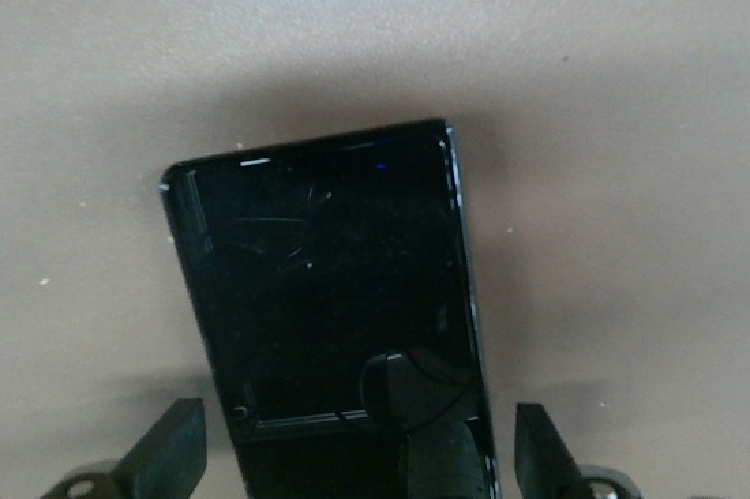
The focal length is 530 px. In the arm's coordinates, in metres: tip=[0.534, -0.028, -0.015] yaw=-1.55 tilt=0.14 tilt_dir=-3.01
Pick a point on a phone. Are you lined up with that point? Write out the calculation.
Phone: pixel (322, 247)
Where the gripper would land: (365, 415)
Error right in the picture ~ -0.008 m
Error up in the picture ~ 0.061 m
Picture right, in the arm's axes = (cos(yaw), sin(yaw)) = (cos(-1.55), sin(-1.55)) = (0.021, -1.000)
Picture up, in the arm's axes = (-sin(yaw), cos(yaw)) = (1.000, 0.021)
Move = error right * picture right + error up * picture up = -0.008 * (0.021, -1.000) + 0.061 * (1.000, 0.021) = (0.061, 0.009) m
Target = tip + move = (0.534, -0.028) + (0.061, 0.009) = (0.595, -0.019) m
Distance to move = sqrt(0.061**2 + 0.009**2) = 0.062 m
Lined up (within 0.02 m)? 0.062 >= 0.02, so no
